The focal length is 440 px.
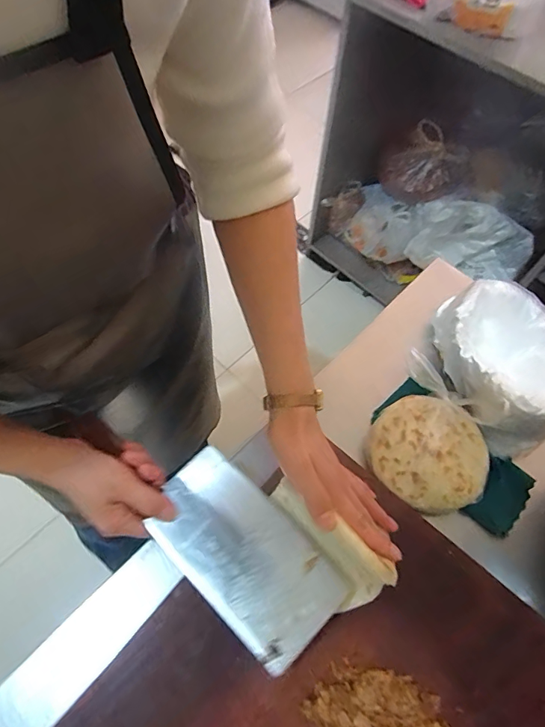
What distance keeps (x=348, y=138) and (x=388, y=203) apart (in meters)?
0.256

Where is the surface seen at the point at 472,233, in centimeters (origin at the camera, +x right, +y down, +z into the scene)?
(50.8, -33.0, 111.8)

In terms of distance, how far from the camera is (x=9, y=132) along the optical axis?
0.197 m

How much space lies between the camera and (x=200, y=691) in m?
0.389

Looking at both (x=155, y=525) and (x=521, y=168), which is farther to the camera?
(x=521, y=168)

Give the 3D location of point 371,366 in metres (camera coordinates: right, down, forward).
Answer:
(0.168, 0.005, 0.745)

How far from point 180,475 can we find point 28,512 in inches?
55.28

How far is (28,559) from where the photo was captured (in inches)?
56.39

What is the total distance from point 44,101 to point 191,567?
36.8 centimetres

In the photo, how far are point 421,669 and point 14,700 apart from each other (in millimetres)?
365

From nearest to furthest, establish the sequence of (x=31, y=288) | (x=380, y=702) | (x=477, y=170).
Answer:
(x=31, y=288), (x=380, y=702), (x=477, y=170)

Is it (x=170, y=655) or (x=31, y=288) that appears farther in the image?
(x=170, y=655)

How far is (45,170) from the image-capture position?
220 mm

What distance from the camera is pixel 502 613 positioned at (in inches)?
16.29

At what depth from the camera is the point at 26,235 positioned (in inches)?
9.45

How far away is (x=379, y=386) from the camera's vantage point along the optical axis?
73.7 cm

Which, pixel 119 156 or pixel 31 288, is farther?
pixel 31 288

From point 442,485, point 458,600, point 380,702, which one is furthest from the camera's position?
point 442,485

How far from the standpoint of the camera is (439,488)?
0.473 m

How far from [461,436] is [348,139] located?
1268 millimetres

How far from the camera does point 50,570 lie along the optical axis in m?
1.433

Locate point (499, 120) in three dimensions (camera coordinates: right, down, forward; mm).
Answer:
(653, -699, 1259)
